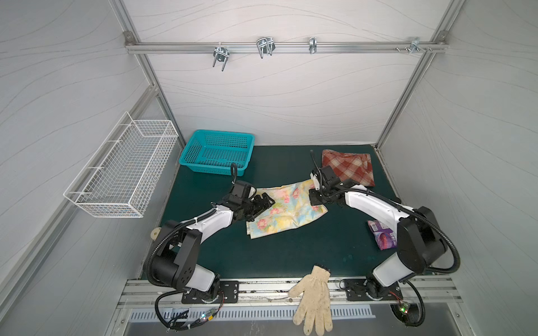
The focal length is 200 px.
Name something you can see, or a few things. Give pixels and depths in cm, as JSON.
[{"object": "white ventilation grille strip", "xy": [337, 311], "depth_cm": 72.0}, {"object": "beige knitted glove", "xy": [314, 307], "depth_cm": 71.9}]
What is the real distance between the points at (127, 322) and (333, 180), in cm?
85.3
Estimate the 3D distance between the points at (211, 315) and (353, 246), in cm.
59.7
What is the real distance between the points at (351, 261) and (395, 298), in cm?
17.8
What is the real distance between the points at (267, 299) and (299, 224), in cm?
30.3
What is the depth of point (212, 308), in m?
0.71
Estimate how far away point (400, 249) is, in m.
0.49
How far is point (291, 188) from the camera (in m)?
0.99
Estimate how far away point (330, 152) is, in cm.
117.4
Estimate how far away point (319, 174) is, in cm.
71.5
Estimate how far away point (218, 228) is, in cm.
59.0
